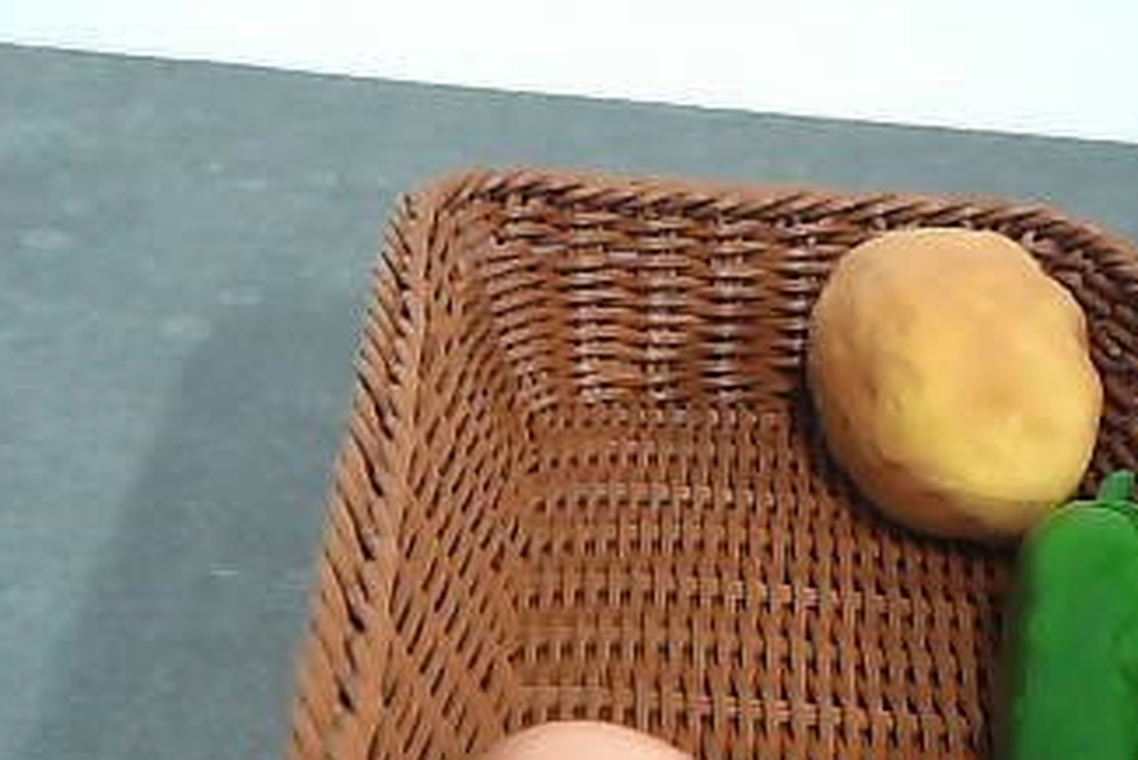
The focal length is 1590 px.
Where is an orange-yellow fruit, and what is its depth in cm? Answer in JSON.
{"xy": [954, 380], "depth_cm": 35.2}
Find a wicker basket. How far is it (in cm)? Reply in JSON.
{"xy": [397, 621], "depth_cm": 26.2}
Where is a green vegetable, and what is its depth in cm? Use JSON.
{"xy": [1080, 709], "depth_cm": 29.1}
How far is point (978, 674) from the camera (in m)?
0.342
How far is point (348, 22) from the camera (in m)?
0.689
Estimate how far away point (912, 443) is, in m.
0.358
